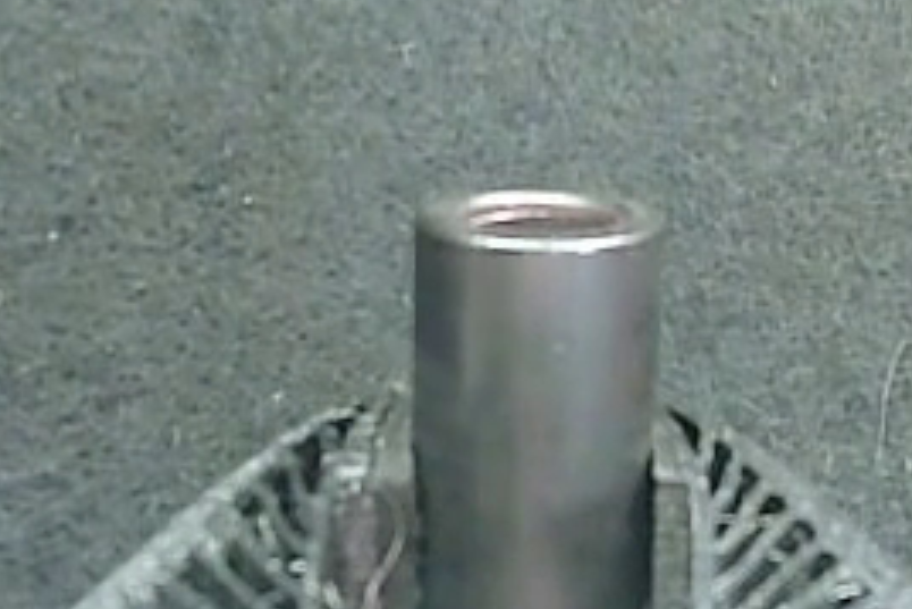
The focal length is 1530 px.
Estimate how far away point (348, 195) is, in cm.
16.0
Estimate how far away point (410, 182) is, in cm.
16.2
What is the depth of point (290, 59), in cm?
16.1
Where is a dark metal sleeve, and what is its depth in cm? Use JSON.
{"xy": [529, 409], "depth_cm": 11.7}
